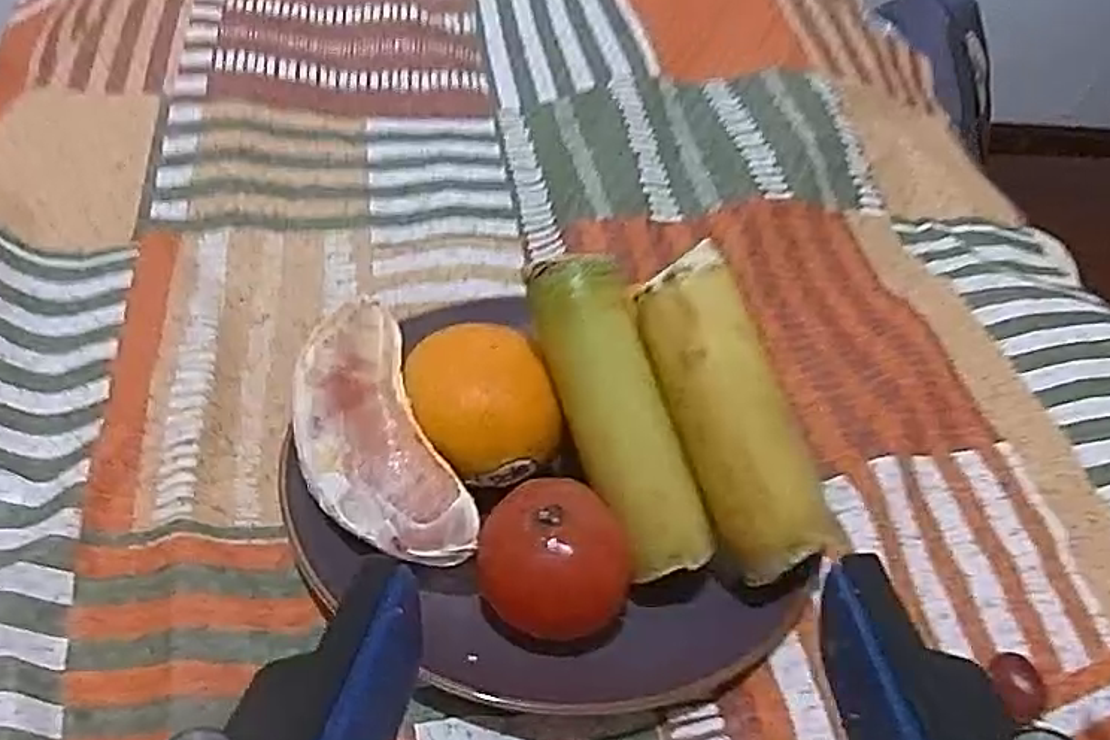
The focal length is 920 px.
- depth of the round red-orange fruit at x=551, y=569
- 26.2 centimetres
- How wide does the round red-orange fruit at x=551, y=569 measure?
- 4.7 centimetres
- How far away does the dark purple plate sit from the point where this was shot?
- 28.8 centimetres
